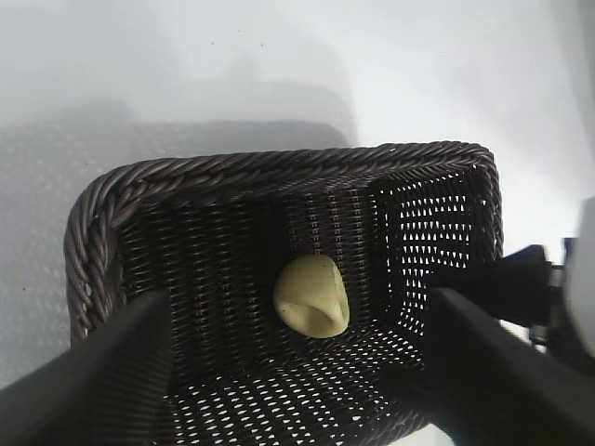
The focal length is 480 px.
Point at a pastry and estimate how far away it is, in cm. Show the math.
Position in the image: (311, 296)
Opposite edges: (299, 257), (320, 337)
Size in pixels = sqrt((320 - 299)^2 + (337 - 257)^2) = 83 px
Physical size: about 6.0 cm
Depth = focal length * physical size / size in pixels = 480 * 6.0 / 83 = 34.7 cm
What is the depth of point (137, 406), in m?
0.091
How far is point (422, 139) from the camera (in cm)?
44.4
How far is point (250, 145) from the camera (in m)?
0.351
